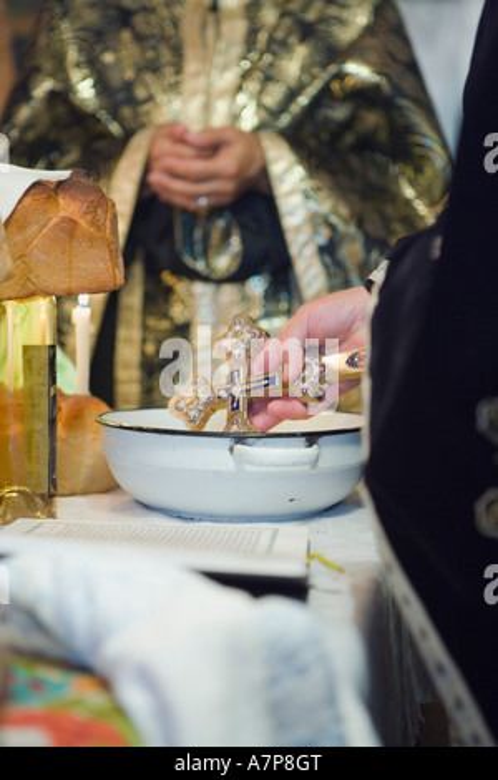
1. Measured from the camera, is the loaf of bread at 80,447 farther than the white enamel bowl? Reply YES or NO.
YES
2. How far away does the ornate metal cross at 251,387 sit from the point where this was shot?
About 135 cm from the camera.
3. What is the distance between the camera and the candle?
It's 153 cm away.
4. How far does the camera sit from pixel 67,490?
Looks like 144 cm.
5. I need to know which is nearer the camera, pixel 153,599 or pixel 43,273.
Pixel 153,599 is in front.
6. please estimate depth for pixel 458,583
That's 100 cm.
